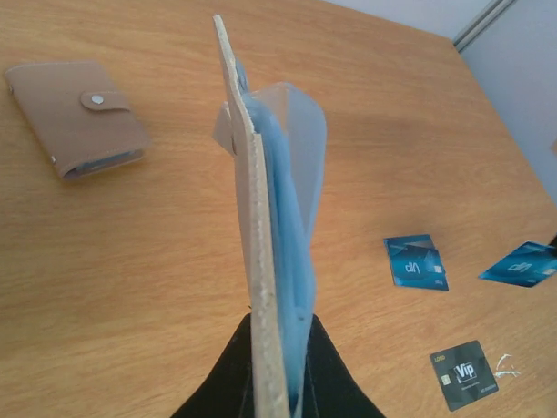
Find which of point (539,207) and point (283,74) lies farther from the camera.
(1) point (539,207)
(2) point (283,74)
1
Of the two, point (324,66) and point (412,276), which is closest to the camera?
(1) point (412,276)
(2) point (324,66)
1
How far back from the lens is point (184,35)?
(1) 42.3 cm
(2) 167.6 cm
(3) 21.3 cm
(4) 84.2 cm
1
Which has the lower depth value, point (238,319) or point (474,250)?
(1) point (474,250)
(2) point (238,319)
2
